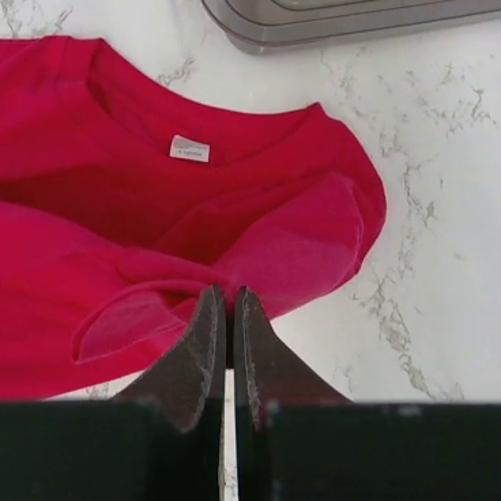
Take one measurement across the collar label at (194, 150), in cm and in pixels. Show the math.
True size ≈ 2.6 cm
Opposite edges: (170, 145), (209, 154)
Apparent size = √((209 − 170)² + (154 − 145)²) = 40 px
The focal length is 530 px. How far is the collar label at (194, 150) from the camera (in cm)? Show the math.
Distance from the camera = focal length × true size ÷ apparent size = 530 × 2.6 ÷ 40 = 34.5 cm
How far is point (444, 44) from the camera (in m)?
0.399
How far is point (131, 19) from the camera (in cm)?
37.5
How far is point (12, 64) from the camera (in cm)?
34.8
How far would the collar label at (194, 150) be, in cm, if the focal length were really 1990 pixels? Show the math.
Distance from the camera = focal length × true size ÷ apparent size = 1990 × 2.6 ÷ 40 = 129.3 cm
